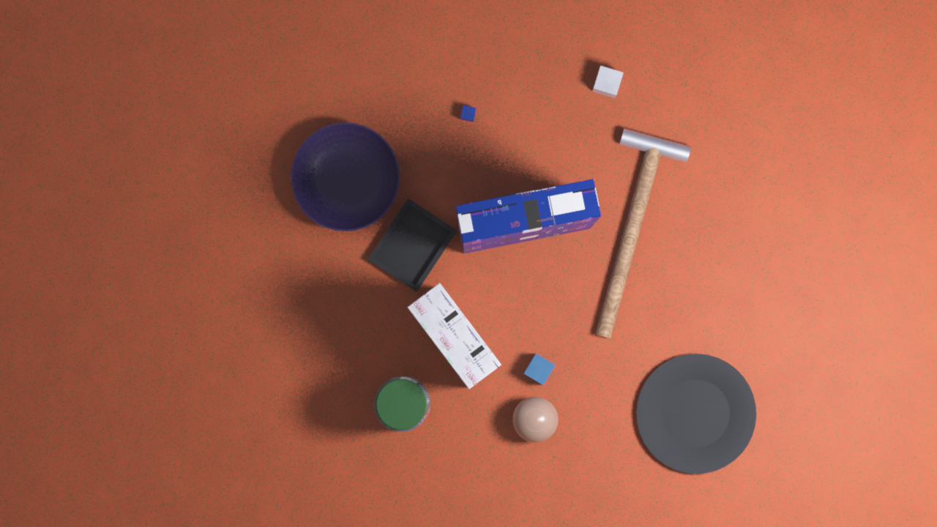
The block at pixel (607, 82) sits 3.36m from the camera.
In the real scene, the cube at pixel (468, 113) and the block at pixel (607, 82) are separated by 0.23m, point to point.
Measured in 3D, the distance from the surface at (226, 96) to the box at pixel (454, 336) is 0.57m.
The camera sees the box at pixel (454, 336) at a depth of 3.16m.
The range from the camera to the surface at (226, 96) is 3.40m.
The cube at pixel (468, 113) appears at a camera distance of 3.37m.
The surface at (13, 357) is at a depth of 3.38m.
